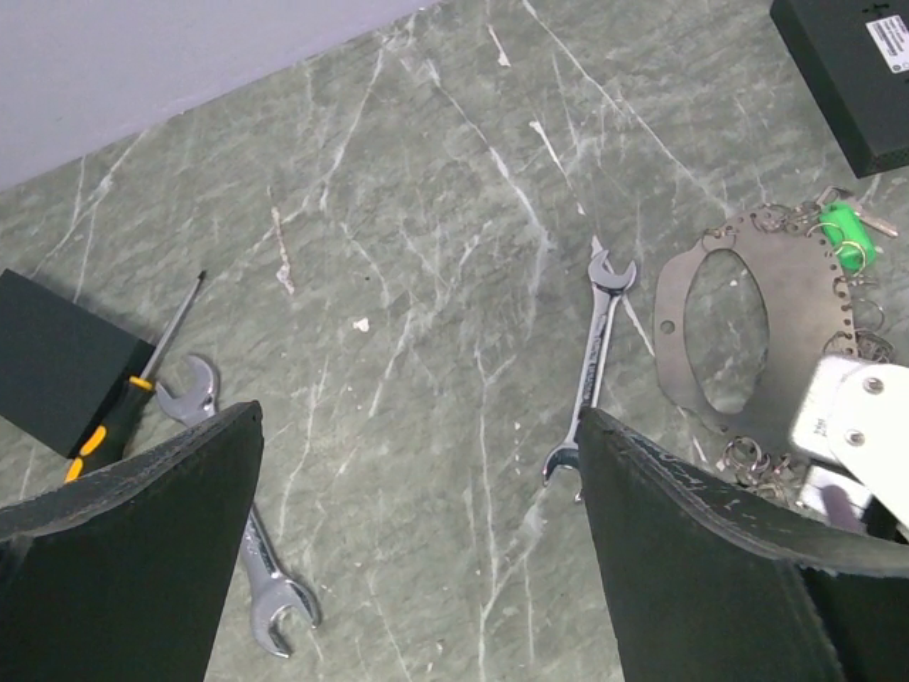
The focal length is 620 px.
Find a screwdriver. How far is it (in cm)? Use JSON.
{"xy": [104, 448], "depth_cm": 43.8}
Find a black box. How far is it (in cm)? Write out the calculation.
Position in the image: (40, 358)
Edges: (5, 418), (77, 308)
Apparent size = √((77 - 5)² + (418 - 308)²) = 131 px
Actual size ≈ 9.8 cm
Depth = focal length × actual size / apparent size = 620 × 9.8 / 131 = 46.4 cm
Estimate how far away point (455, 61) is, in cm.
51.7
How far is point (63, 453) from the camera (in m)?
0.440
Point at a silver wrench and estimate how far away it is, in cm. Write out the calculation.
Position in the image: (610, 283)
Edges: (568, 468), (612, 271)
Apparent size = √((612 - 568)² + (468 - 271)²) = 202 px
Actual size ≈ 13.8 cm
Depth = focal length × actual size / apparent size = 620 × 13.8 / 202 = 42.4 cm
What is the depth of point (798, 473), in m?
0.365
